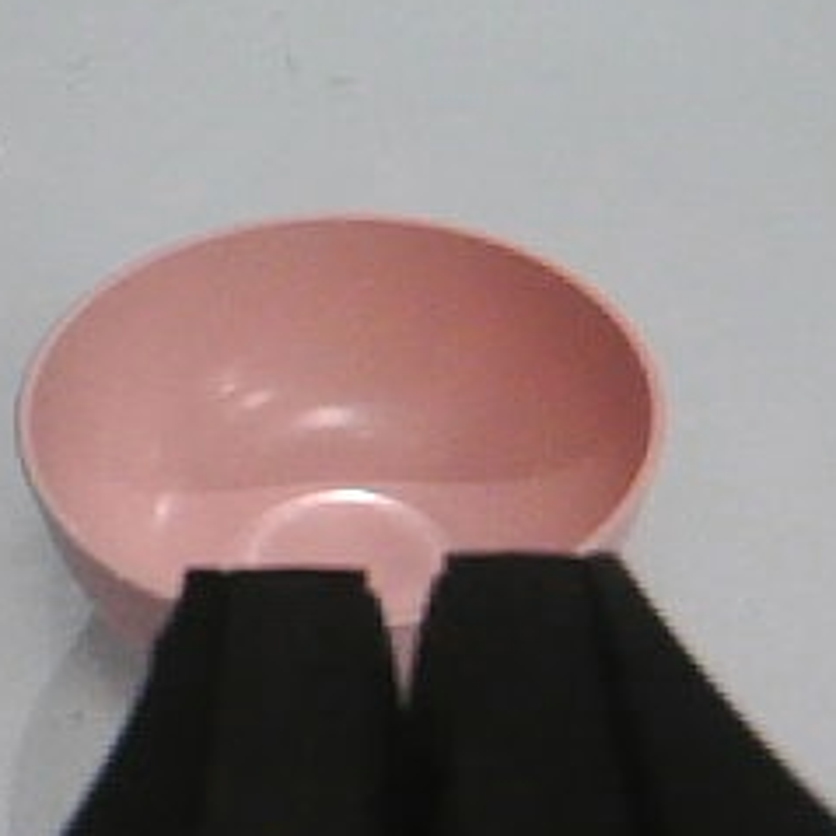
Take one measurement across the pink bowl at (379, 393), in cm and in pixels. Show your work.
Actual size ≈ 13.4 cm
Opposite edges: (19, 441), (658, 407)
Size in pixels = √((658 − 19)² + (441 − 407)²) = 640 px
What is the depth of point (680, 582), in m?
0.397
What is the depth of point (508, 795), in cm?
9.2
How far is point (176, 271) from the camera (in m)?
0.404
